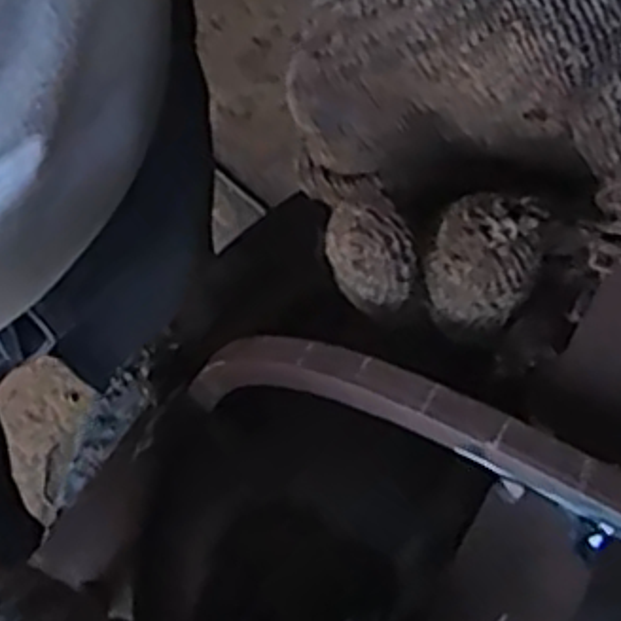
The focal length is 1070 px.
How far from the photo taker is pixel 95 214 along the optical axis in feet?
1.103

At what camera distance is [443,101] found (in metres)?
0.264

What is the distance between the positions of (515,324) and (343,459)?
0.082 metres

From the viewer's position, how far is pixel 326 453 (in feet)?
1.059

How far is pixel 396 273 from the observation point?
249mm

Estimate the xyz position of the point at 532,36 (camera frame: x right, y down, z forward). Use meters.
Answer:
(0.050, -0.062, 0.243)

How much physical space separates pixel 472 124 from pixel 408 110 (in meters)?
0.018

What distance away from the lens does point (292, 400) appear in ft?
1.092

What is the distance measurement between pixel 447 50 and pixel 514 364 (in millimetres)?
76

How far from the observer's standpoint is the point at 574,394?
9.68 inches

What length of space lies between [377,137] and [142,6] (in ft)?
0.258

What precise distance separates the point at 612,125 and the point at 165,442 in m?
0.168

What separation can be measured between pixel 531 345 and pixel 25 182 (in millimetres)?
132

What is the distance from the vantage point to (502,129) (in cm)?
26.2

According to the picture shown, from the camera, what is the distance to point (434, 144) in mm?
277

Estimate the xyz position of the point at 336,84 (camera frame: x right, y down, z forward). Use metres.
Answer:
(0.007, -0.060, 0.280)

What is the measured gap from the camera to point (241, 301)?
37.0 cm

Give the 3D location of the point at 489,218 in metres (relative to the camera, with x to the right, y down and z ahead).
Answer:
(0.039, -0.020, 0.234)
